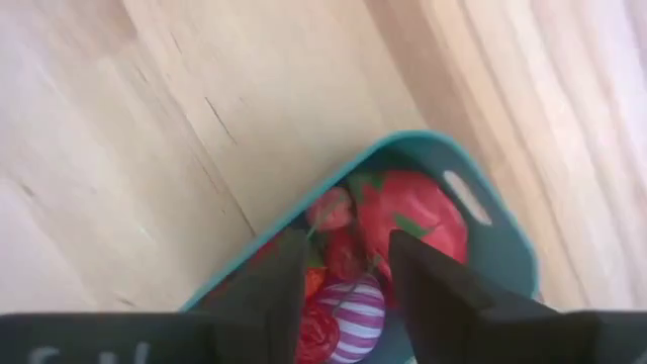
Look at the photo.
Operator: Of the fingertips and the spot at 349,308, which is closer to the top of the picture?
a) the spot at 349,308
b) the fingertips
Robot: b
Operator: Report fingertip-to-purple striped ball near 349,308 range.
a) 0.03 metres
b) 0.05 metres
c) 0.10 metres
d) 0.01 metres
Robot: b
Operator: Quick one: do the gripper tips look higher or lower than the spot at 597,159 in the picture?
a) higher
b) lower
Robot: b
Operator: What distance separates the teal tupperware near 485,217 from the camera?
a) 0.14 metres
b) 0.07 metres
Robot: a
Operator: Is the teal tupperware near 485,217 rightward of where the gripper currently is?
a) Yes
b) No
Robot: a
